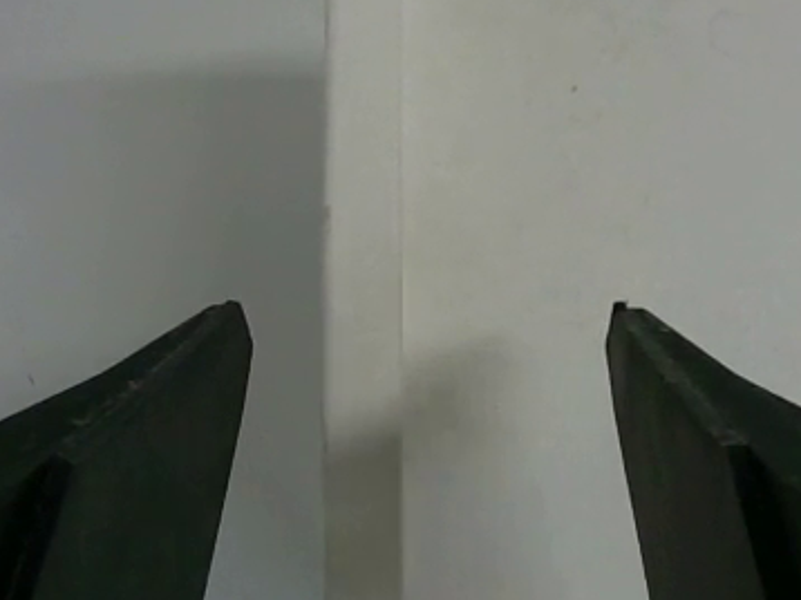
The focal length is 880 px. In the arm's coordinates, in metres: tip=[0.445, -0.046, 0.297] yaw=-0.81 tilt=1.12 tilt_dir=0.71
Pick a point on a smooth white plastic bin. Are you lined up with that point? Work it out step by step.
Smooth white plastic bin: pixel (717, 34)
Going straight down, the gripper lands at: (413, 345)
Offset right in the picture ≈ 0.075 m
Offset up in the picture ≈ 0.077 m
Picture right, in the arm's axes = (cos(yaw), sin(yaw)) = (cos(-0.81), sin(-0.81)) = (0.689, -0.724)
Picture up, in the arm's axes = (-sin(yaw), cos(yaw)) = (0.724, 0.689)
Move = offset right · picture right + offset up · picture up = 0.075 · (0.689, -0.724) + 0.077 · (0.724, 0.689) = (0.107, -0.001) m
Target = tip + move = (0.445, -0.046) + (0.107, -0.001) = (0.552, -0.047) m
Distance to move = √(0.107² + (-0.001)²) = 0.107 m
Lined up (within 0.02 m)? 0.107 ≥ 0.02, so no
